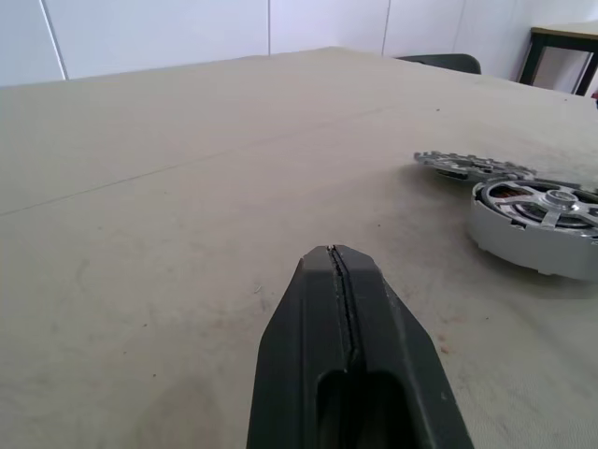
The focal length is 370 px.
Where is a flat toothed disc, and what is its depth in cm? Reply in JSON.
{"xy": [472, 167], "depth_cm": 27.3}
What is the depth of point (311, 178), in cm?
29.9
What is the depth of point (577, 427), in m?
0.13
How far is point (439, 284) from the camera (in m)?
0.18
